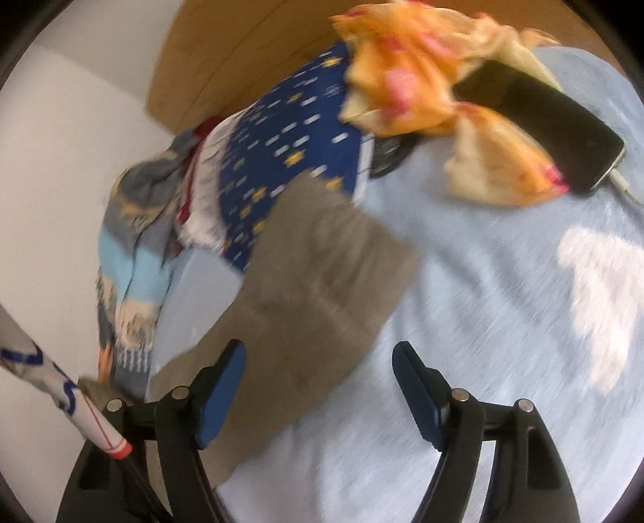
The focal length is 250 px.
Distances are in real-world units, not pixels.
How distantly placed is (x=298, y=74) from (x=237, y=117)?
0.224 metres

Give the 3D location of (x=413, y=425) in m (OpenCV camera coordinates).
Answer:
(0.065, 0.103, 0.139)

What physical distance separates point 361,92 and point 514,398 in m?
0.275

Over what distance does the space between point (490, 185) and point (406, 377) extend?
15.4cm

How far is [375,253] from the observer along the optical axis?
0.607 ft

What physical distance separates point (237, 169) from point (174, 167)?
1.273ft

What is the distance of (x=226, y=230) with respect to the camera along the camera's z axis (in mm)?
367

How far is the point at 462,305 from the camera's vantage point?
148 millimetres

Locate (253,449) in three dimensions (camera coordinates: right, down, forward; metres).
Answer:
(-0.065, 0.173, 0.198)

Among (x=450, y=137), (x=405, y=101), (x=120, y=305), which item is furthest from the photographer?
(x=120, y=305)

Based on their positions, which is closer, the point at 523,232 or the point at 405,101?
the point at 523,232

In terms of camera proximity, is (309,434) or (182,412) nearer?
(182,412)

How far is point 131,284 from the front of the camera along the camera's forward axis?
47.7 centimetres

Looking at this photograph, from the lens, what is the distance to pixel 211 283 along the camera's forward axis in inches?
16.79

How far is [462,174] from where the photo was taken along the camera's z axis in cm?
15.7

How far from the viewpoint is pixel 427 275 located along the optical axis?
17.3 cm

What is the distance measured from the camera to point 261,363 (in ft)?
0.754

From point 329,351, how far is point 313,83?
10.94 inches

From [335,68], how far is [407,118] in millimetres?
107

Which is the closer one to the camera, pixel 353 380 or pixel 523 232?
pixel 523 232

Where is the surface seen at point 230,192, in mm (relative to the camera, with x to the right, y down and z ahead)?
(-120, -117, 314)

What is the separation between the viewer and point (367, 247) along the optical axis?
7.43 inches

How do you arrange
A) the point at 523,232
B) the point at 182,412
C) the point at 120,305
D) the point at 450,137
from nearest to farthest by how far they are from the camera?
1. the point at 182,412
2. the point at 523,232
3. the point at 450,137
4. the point at 120,305
